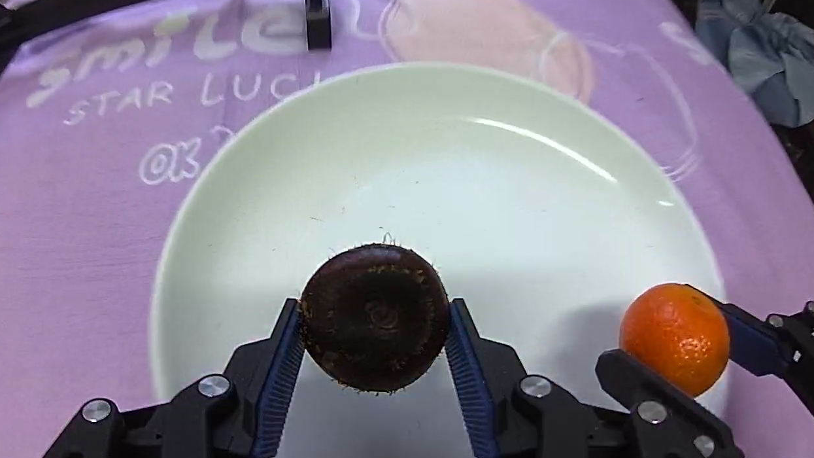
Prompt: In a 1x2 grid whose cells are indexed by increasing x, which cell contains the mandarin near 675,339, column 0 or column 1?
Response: Column 1

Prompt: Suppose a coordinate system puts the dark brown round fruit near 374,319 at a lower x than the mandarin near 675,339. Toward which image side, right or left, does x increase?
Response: Right

